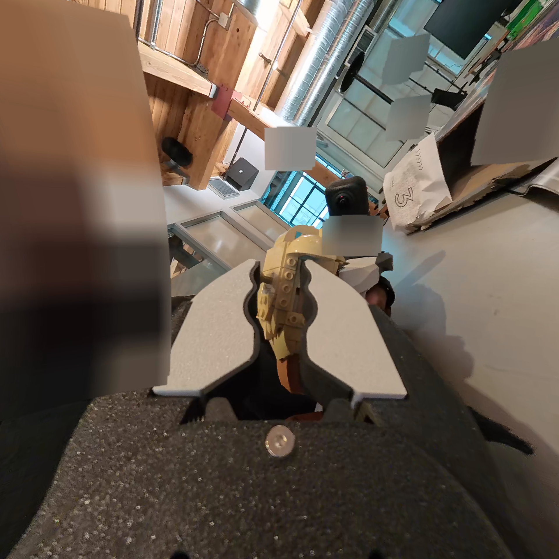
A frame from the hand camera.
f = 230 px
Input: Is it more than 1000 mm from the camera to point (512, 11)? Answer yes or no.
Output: Yes.
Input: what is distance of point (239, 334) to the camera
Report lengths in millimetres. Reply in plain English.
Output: Along the camera's viewing axis, point (239, 334) is 80 mm out.
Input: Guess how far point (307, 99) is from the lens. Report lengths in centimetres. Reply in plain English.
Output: The camera sees point (307, 99) at a depth of 444.7 cm.
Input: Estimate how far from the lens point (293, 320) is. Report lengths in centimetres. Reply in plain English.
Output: Measured from the camera, point (293, 320) is 13.2 cm away.
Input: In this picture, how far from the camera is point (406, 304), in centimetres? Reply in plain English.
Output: From where the picture was taken, point (406, 304) is about 28.7 cm away.
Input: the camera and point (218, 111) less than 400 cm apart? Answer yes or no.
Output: Yes.
